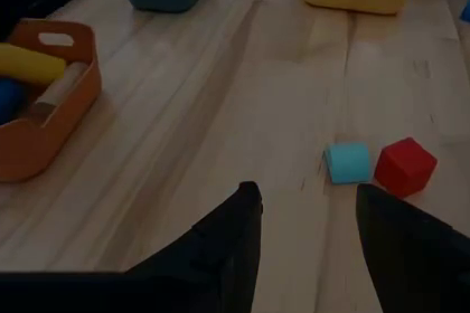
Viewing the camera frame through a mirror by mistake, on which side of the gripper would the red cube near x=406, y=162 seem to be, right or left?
left

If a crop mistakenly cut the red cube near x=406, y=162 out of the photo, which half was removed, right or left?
right

